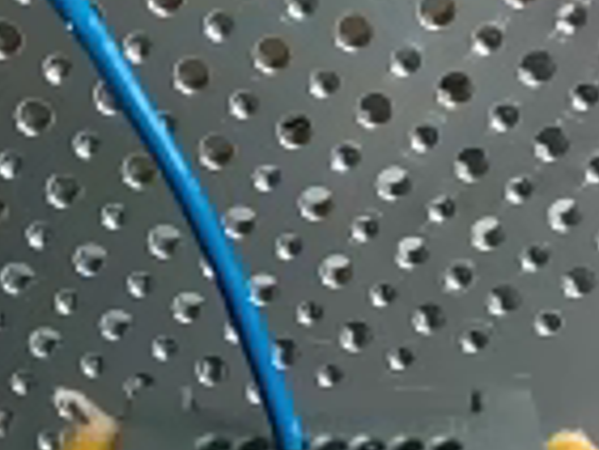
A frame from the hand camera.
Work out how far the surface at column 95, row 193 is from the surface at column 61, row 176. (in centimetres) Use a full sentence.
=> The Euclidean distance from the surface at column 95, row 193 to the surface at column 61, row 176 measures 1.0 cm.
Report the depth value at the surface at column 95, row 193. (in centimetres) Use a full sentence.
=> Measured from the camera, the surface at column 95, row 193 is 32.1 cm away.
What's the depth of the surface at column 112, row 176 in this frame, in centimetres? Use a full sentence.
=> Looking through the camera, the surface at column 112, row 176 is about 31.9 cm away.
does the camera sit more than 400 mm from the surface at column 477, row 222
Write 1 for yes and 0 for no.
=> 0
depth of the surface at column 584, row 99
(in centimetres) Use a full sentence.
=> The estimated depth of the surface at column 584, row 99 from the camera is 31.3 cm.
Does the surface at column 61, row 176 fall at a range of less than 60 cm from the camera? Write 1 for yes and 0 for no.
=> 1
